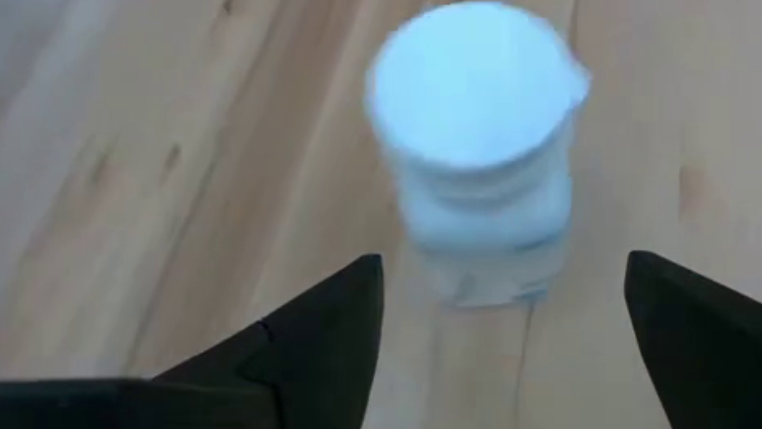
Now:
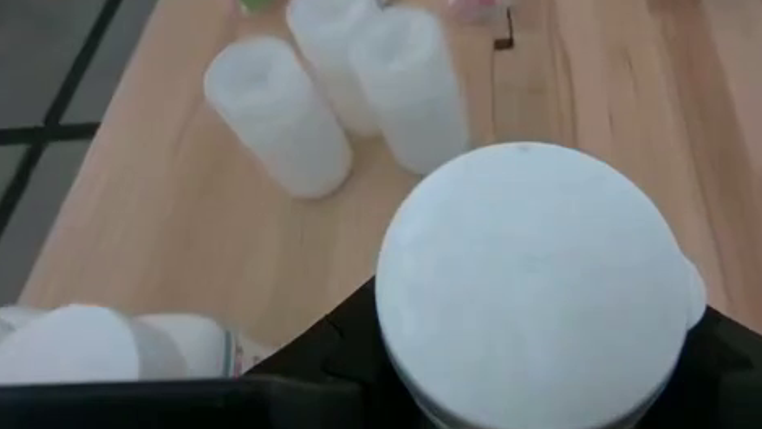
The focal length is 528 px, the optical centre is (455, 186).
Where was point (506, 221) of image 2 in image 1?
moved
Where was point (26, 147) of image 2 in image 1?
out of view
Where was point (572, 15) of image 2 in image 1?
out of view
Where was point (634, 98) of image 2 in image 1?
out of view
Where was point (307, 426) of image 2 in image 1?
on the gripper
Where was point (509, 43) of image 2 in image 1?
out of view
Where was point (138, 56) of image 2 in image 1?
out of view
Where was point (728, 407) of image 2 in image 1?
on the gripper
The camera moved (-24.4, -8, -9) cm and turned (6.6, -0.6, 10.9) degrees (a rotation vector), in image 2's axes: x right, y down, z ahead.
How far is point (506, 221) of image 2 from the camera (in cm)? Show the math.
In image 1: it moved, so can't triangulate
Depth: about 7.4 cm
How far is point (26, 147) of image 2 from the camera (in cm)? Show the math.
In image 1: out of view, so can't triangulate
Depth: about 171.0 cm
